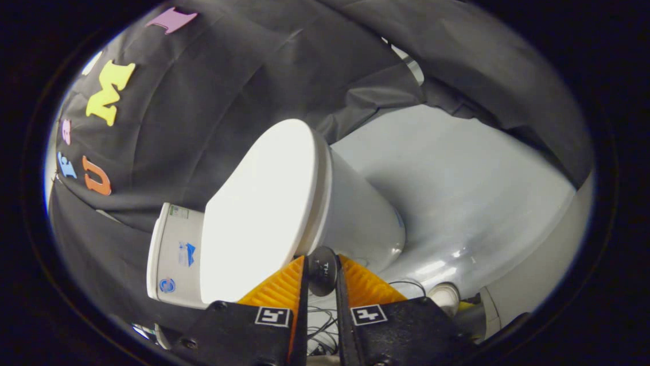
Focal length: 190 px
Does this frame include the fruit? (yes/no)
No
